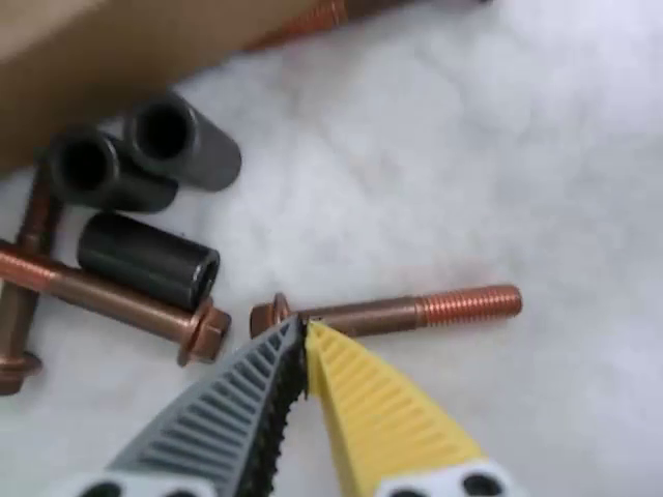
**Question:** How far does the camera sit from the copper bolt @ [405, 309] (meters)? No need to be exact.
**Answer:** Close to 0.13 meters.

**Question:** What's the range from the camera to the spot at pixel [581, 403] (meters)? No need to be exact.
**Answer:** The depth is 0.15 meters.

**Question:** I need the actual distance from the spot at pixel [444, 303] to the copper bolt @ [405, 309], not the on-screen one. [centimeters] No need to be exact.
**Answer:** Around 1 centimeter, point to point.

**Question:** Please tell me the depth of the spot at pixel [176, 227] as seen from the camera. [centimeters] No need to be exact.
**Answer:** Somewhere near 14 centimeters.

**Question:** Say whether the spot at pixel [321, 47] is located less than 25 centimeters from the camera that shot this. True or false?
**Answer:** True

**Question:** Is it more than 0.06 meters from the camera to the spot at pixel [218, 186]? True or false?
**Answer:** True

